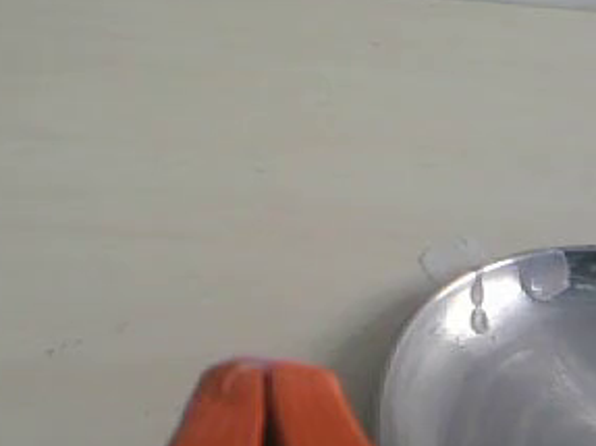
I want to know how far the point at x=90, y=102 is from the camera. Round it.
51 cm.

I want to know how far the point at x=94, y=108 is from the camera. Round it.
50 cm.

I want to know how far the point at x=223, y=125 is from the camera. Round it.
51 cm.

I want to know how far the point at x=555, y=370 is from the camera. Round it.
39 cm.

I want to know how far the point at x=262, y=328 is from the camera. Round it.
39 cm.

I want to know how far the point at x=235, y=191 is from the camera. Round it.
46 cm.

